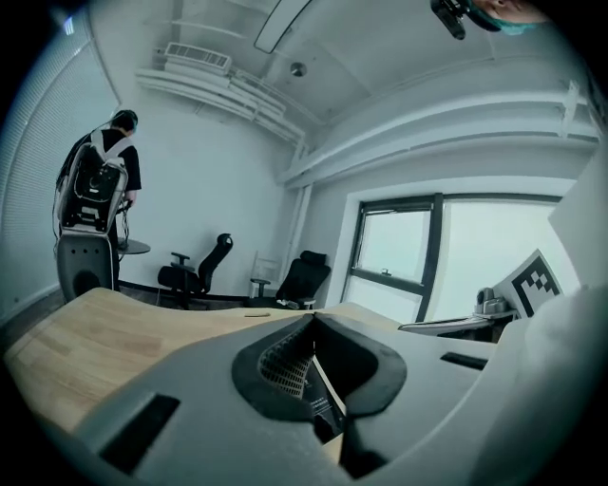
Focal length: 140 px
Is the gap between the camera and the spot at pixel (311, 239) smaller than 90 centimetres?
No
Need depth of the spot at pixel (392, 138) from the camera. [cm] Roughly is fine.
About 90 centimetres
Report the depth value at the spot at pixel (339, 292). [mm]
About 1696 millimetres
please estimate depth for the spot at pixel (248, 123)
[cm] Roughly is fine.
About 183 centimetres
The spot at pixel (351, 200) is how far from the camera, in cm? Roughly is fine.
About 168 centimetres
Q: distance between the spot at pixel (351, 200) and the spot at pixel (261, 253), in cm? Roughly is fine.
About 151 centimetres
